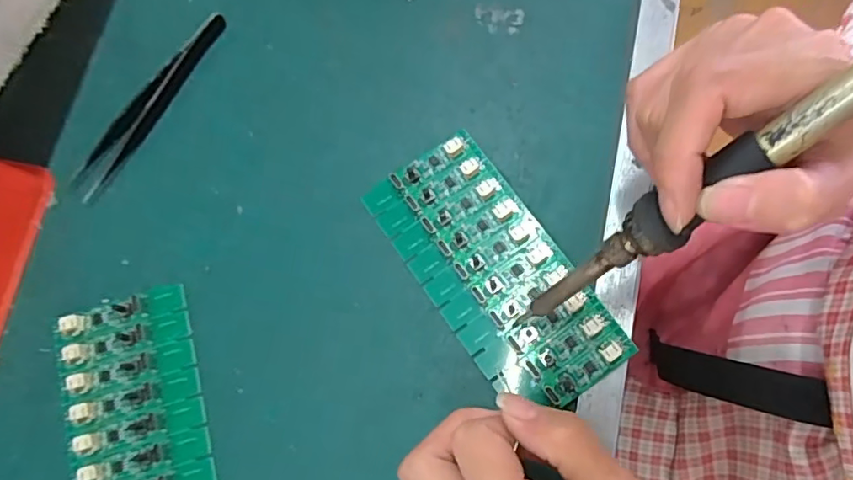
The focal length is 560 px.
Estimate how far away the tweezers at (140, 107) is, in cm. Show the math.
Opposite edges: (223, 16), (83, 197)
Physical span across the view ≈ 11.7 cm
Apparent span = √((223 - 83)² + (197 - 16)²) = 229 px
Distance = focal length × physical span / apparent span = 560 × 11.7 / 229 = 28.6 cm
